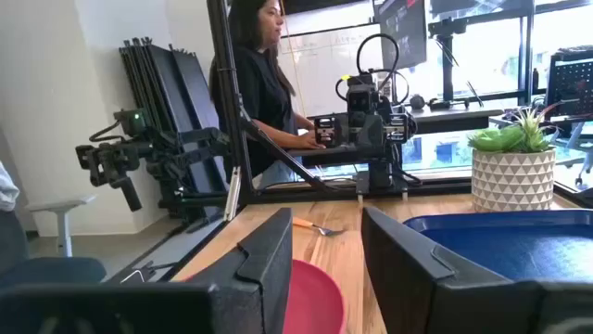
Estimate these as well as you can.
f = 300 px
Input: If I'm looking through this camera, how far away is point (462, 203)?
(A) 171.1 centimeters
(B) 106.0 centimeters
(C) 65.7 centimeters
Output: (C)
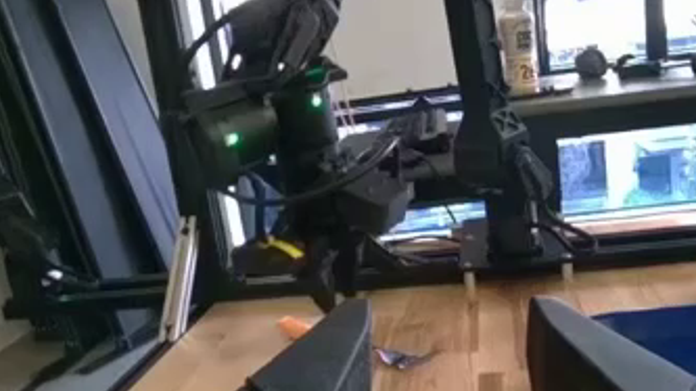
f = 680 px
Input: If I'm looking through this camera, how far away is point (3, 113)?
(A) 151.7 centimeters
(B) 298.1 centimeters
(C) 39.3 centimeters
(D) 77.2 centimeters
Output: (B)
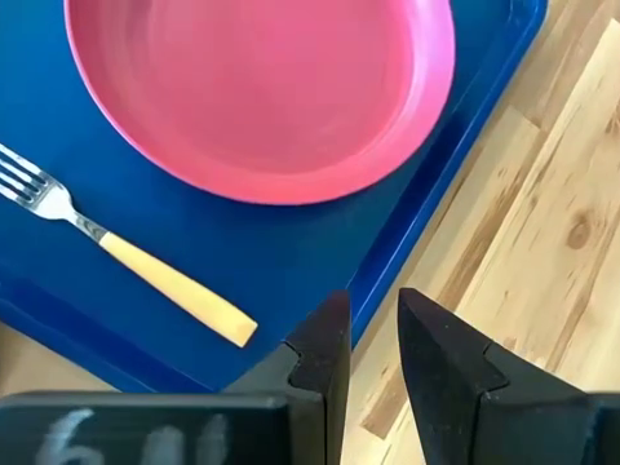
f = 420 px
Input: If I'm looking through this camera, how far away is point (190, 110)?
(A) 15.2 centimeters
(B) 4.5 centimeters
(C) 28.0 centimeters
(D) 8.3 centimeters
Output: (C)
